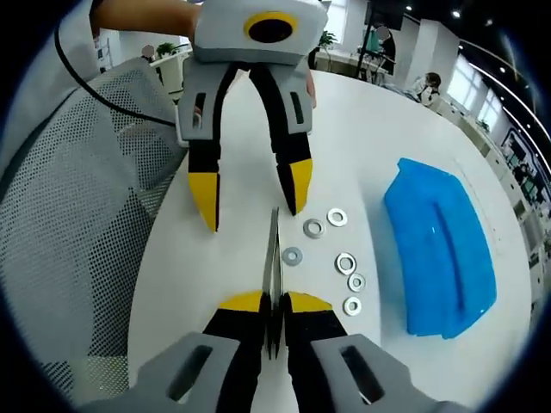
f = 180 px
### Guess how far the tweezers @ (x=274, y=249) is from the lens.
About 0.143 m.

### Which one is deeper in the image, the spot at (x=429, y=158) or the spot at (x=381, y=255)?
The spot at (x=429, y=158).

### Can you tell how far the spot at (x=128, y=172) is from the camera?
About 0.159 m.

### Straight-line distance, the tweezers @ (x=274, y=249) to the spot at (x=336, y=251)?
About 0.052 m.

